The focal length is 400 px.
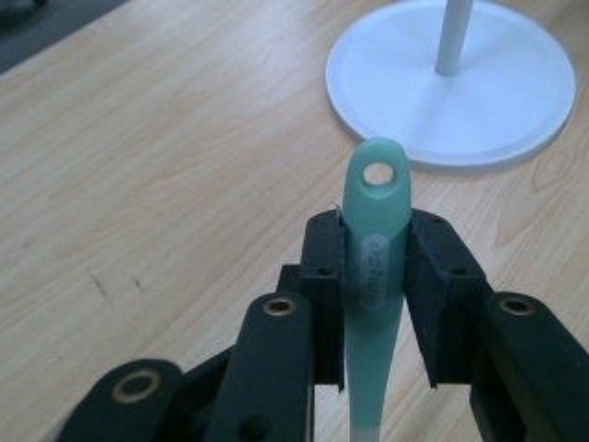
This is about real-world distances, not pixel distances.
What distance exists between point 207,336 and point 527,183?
0.25 m

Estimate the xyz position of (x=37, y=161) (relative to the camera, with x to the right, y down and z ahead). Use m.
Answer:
(-0.218, -0.051, 0.363)

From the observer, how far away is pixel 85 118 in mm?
380

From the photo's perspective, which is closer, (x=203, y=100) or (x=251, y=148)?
(x=251, y=148)

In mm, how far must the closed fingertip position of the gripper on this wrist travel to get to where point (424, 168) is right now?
204

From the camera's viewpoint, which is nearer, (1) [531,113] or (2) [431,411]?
(2) [431,411]

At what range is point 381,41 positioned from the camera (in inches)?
14.18

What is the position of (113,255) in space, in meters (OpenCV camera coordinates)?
(-0.131, 0.025, 0.304)

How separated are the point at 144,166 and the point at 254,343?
309 millimetres

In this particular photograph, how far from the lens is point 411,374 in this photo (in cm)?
22.9

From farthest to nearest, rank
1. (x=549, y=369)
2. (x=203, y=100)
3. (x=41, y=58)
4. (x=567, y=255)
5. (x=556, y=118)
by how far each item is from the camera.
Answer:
(x=41, y=58), (x=203, y=100), (x=556, y=118), (x=567, y=255), (x=549, y=369)

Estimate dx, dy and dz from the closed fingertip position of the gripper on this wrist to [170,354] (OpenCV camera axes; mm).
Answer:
(-98, 77, 148)

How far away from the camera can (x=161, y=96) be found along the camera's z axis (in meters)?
0.38

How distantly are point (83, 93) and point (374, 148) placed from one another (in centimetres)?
39.3

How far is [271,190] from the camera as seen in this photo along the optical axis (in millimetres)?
310

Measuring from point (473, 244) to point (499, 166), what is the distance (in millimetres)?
68

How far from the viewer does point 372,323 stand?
4.38 inches

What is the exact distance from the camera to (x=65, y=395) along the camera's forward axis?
25.9 cm

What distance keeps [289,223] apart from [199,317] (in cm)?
8.9

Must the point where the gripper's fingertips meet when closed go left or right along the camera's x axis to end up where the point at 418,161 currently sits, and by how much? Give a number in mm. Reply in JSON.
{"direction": "right", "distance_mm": 73}

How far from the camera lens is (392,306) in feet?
0.35

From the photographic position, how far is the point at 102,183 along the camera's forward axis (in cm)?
34.0

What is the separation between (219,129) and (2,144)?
7.75 inches

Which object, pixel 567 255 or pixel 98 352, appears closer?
pixel 567 255

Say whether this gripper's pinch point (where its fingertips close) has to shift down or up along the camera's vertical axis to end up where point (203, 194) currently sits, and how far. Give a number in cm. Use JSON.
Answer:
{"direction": "up", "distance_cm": 2.8}

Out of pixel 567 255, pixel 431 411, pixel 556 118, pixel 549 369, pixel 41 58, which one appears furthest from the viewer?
pixel 41 58

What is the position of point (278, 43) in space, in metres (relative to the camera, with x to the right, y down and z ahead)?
(-0.015, -0.175, 0.395)
